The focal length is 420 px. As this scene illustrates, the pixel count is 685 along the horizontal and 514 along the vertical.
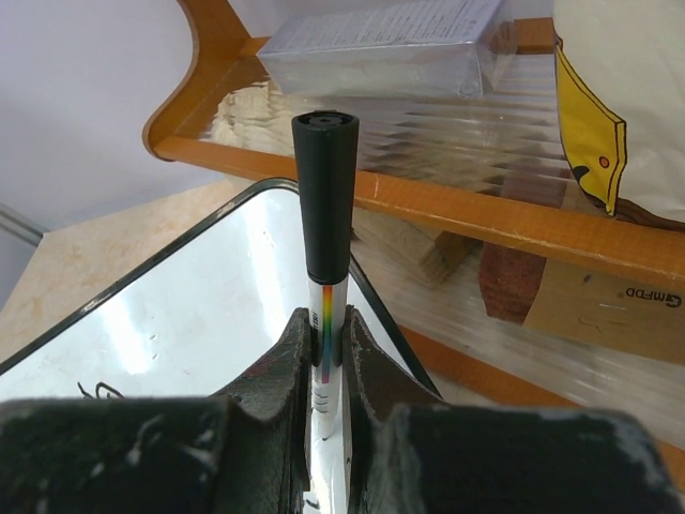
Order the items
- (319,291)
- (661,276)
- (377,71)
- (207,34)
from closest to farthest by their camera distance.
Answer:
(319,291) → (661,276) → (377,71) → (207,34)

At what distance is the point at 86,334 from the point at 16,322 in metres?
0.533

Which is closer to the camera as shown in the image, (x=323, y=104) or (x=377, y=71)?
(x=377, y=71)

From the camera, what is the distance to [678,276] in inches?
5.58

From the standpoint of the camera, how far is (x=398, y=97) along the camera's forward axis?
26.2 centimetres

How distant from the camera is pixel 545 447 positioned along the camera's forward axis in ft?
0.105

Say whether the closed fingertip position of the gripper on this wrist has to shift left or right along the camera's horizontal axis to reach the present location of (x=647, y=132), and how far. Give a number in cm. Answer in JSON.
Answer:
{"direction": "right", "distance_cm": 9.2}

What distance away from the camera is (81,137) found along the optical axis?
569 millimetres

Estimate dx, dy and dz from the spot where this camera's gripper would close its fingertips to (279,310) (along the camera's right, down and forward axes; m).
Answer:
(-0.028, 0.005, 0.063)

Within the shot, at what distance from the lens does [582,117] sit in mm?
140

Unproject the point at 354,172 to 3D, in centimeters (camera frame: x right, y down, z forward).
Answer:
(0.3, -1.8, 8.8)

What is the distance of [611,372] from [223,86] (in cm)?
38.9

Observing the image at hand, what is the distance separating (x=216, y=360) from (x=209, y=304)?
0.029 m

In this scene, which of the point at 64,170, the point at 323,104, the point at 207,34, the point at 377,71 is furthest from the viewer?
the point at 64,170

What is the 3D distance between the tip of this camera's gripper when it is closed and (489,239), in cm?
8.3

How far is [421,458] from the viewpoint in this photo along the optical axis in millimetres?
34

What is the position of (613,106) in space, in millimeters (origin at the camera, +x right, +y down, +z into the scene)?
(80, -46, 123)

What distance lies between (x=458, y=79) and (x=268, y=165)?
0.130 meters

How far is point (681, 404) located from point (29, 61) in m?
0.683

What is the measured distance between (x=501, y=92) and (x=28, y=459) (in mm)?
251

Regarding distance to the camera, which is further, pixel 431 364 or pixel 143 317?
pixel 431 364

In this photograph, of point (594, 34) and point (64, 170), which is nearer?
point (594, 34)

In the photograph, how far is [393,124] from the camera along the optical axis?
0.285 metres

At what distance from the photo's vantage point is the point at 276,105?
34.2 centimetres

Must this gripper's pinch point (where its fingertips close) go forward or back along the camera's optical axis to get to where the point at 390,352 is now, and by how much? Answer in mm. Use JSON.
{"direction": "forward", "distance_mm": 54}

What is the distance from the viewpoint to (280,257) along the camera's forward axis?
0.213 metres

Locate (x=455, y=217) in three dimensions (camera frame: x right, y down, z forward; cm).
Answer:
(5.2, -2.0, 19.3)
